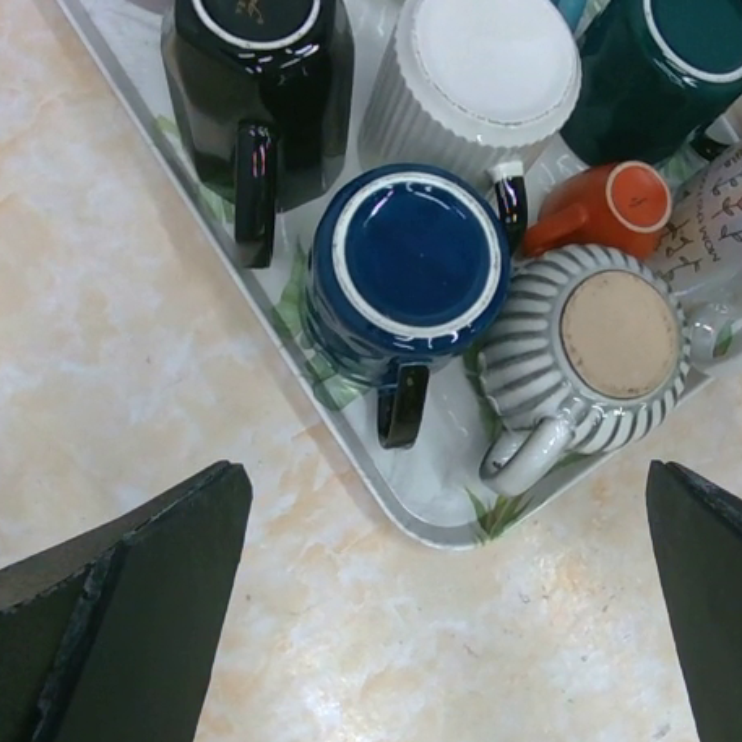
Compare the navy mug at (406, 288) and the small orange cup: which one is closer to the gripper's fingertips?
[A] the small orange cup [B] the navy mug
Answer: B
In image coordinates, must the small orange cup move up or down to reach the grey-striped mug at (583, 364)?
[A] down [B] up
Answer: A
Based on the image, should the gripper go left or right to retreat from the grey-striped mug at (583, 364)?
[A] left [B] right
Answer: A
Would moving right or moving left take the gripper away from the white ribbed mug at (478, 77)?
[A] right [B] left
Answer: B
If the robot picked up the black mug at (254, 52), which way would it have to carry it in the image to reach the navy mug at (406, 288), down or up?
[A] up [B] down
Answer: B
